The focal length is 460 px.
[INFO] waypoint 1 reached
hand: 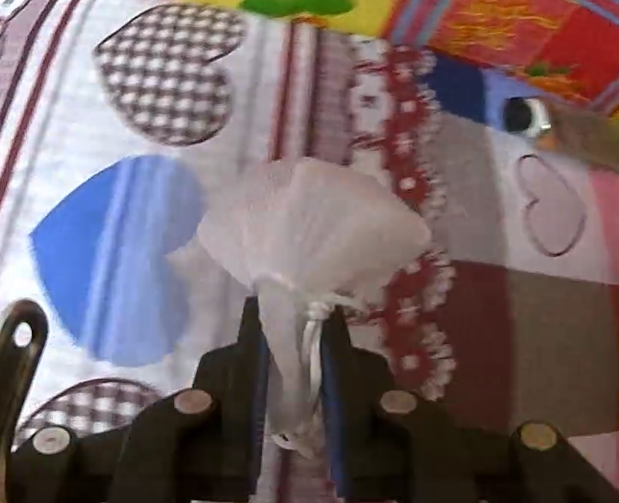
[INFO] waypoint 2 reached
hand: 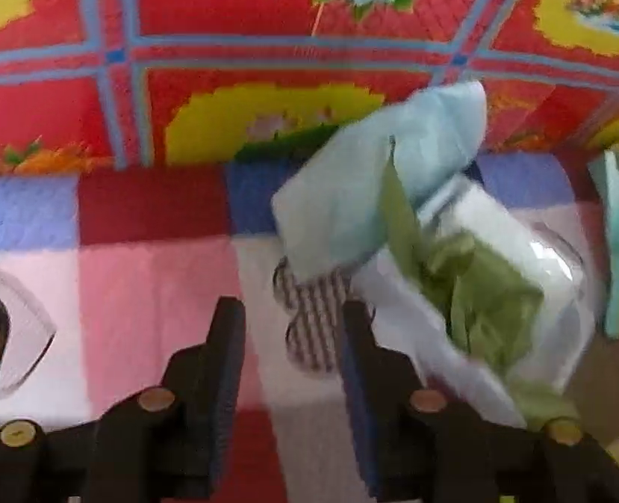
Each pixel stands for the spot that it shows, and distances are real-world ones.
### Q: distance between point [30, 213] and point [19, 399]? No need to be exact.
Approximately 3 inches.

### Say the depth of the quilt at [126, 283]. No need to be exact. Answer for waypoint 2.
Approximately 8 inches.

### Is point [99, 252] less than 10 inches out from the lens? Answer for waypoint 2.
Yep.

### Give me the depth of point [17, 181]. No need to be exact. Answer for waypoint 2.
Approximately 8 inches.

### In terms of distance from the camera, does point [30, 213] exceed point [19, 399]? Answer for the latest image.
Yep.

